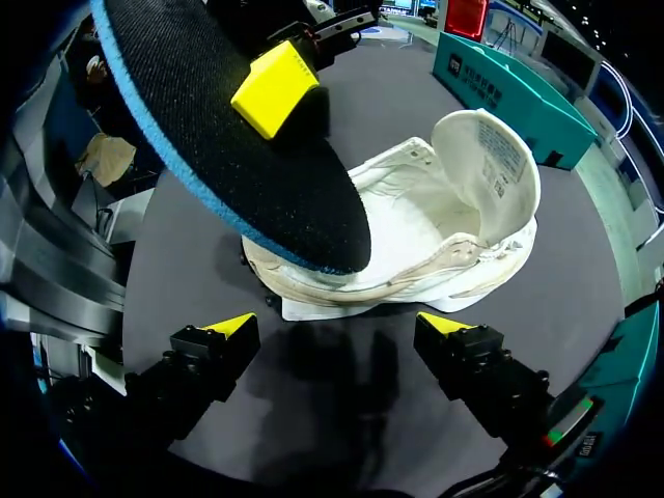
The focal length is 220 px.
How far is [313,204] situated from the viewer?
0.086 meters

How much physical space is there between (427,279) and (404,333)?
0.092 m

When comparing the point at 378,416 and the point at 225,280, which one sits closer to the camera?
the point at 378,416

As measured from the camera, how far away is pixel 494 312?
0.181 metres

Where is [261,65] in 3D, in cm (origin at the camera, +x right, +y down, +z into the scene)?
(-2.9, -6.6, 6.2)

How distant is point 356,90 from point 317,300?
416mm

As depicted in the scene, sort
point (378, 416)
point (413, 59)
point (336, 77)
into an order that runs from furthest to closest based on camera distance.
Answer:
1. point (413, 59)
2. point (336, 77)
3. point (378, 416)

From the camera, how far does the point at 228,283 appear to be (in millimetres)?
207

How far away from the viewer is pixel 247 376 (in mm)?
166

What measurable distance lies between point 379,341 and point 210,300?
175 mm

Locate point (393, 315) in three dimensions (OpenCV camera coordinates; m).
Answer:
(0.053, 0.072, 0.190)

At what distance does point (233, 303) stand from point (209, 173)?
0.621 feet

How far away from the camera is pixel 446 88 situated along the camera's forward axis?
1.309 ft

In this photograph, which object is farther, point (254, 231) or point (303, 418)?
point (303, 418)

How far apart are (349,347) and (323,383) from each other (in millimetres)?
42

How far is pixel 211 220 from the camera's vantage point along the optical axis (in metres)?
0.243

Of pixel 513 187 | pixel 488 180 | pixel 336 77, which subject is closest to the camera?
pixel 513 187

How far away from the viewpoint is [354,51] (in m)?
0.527

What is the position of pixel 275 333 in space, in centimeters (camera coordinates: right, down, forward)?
(-5.6, 8.8, 18.5)

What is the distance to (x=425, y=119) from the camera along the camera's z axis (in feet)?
1.063

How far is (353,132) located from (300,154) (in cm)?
25.2

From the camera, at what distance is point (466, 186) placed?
0.131 meters

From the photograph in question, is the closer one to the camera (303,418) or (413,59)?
(303,418)
